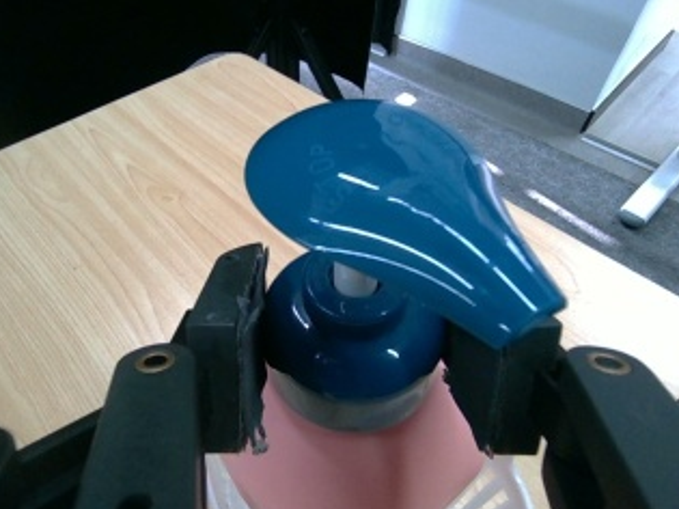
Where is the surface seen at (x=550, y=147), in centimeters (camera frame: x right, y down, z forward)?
(64.6, -32.8, 147.8)

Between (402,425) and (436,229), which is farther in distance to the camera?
(402,425)

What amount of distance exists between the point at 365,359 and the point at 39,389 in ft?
0.89

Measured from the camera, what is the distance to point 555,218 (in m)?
1.29

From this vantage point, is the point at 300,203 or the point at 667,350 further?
the point at 667,350

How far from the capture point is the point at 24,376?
0.906 feet

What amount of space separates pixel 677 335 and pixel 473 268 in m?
0.33

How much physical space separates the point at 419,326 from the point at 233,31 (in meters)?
1.42

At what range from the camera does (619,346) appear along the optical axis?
314mm

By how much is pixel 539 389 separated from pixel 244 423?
0.05 m

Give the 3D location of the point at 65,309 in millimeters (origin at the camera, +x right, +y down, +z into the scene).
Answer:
(-188, 38, 308)

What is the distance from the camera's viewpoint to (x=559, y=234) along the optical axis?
377mm

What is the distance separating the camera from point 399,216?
0.219 ft

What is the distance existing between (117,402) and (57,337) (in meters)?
0.28

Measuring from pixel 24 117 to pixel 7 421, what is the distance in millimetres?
945

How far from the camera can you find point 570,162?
1.43 m

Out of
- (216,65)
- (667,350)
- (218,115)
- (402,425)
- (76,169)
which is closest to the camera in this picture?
(402,425)

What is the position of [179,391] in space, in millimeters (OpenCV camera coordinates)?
(-22, 18, 62)

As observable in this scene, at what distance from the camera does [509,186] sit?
4.463ft

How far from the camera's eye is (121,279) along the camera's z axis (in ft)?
1.07

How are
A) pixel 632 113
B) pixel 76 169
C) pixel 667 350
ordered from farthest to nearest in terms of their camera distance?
pixel 632 113
pixel 76 169
pixel 667 350

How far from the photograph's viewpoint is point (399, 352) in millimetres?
85

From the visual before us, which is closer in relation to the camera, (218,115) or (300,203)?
(300,203)
